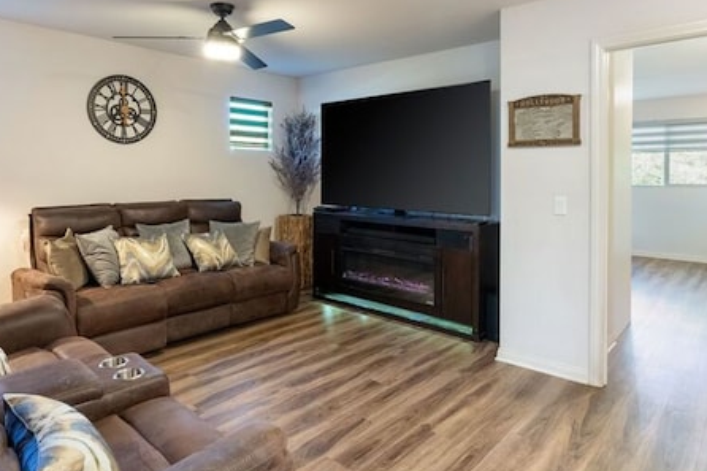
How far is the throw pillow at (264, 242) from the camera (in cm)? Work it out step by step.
Edge pixels: (264, 226), (261, 263)
Real size ≈ 36.1 cm
Apparent size = √((264 - 261)² + (263 - 226)²) = 37 px
Focal length ≈ 470 px
Depth = focal length × real size / apparent size = 470 × 36.1 / 37 = 458.6 cm
